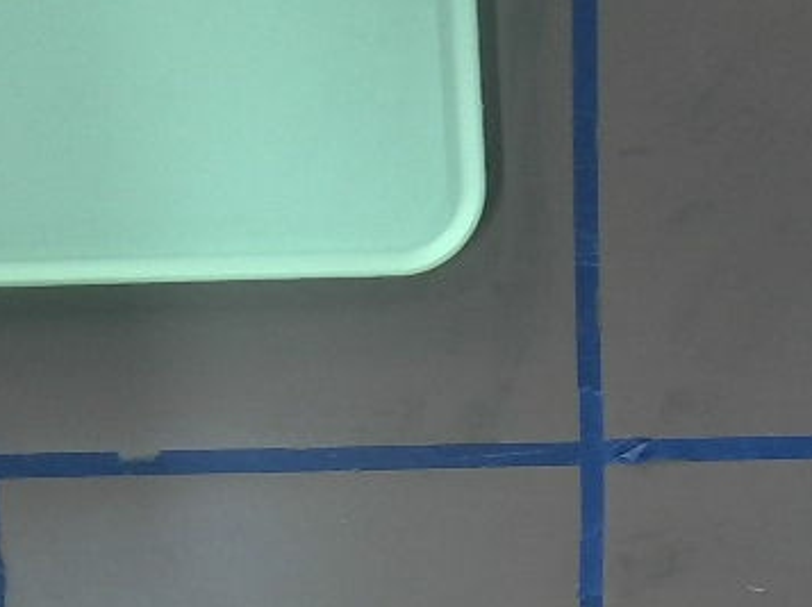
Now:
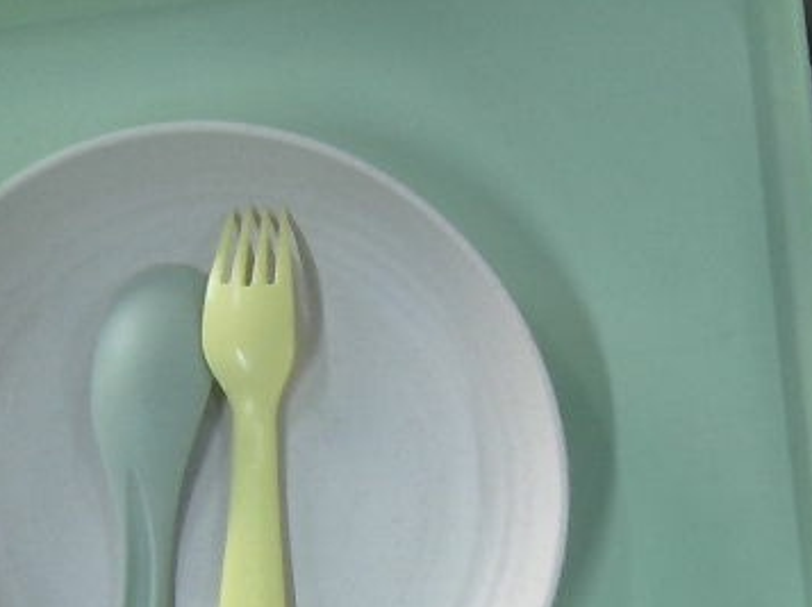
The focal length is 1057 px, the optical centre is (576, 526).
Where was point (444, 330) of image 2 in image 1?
out of view
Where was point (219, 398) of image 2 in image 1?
out of view
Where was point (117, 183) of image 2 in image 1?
out of view
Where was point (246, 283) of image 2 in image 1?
out of view
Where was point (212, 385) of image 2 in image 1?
out of view
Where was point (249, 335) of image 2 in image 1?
out of view
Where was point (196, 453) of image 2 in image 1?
out of view
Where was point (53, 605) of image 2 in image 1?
out of view
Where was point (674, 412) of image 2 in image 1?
out of view
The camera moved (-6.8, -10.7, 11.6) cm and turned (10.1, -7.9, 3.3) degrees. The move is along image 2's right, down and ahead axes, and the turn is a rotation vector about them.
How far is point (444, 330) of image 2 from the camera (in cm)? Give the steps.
Same point in image 1: out of view, so can't triangulate
Depth ~ 30.4 cm
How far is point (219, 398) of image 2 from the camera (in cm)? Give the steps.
Same point in image 1: out of view, so can't triangulate
Depth ~ 30.8 cm
